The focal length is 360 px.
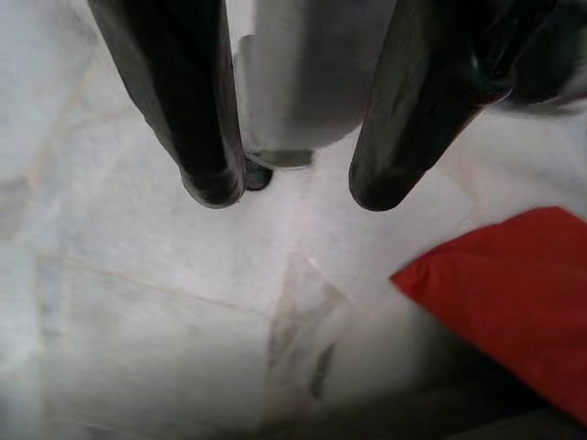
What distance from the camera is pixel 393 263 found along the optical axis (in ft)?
2.120

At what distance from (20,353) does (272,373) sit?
37.7 centimetres

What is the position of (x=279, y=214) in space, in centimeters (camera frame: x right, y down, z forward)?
(-2.8, -0.7, 60.3)

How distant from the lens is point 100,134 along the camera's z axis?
1.803 ft

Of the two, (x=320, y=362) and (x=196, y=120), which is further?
(x=320, y=362)

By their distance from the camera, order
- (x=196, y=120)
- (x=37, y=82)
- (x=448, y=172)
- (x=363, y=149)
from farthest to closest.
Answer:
1. (x=448, y=172)
2. (x=37, y=82)
3. (x=363, y=149)
4. (x=196, y=120)

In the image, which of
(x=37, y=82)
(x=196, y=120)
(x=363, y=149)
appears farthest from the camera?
(x=37, y=82)

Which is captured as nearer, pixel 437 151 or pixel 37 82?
pixel 437 151

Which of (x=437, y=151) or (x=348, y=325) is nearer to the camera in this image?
(x=437, y=151)

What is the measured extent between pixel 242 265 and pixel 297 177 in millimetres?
171

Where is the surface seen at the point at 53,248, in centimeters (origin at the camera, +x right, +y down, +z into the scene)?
(-36.2, 4.5, 53.8)

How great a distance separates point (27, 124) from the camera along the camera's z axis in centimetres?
53.0

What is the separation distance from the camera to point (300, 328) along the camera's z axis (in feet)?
2.008

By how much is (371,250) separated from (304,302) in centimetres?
14.6

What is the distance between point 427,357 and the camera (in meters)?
0.711

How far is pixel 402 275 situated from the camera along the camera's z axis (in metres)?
0.636

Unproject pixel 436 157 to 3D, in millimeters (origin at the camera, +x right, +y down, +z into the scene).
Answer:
(27, -12, 70)

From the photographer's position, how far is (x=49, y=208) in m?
0.537

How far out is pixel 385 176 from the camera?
79mm

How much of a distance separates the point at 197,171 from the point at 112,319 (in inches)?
22.38

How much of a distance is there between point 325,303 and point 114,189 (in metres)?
0.386

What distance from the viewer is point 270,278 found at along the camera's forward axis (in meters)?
0.599

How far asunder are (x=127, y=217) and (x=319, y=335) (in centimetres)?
36.6
